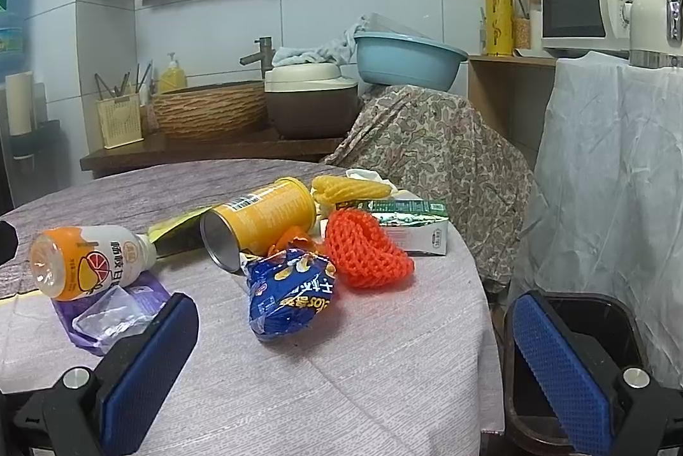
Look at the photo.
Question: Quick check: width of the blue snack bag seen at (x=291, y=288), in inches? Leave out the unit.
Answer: 2.8

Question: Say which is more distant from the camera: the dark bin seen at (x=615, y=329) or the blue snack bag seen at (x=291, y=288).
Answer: dark bin

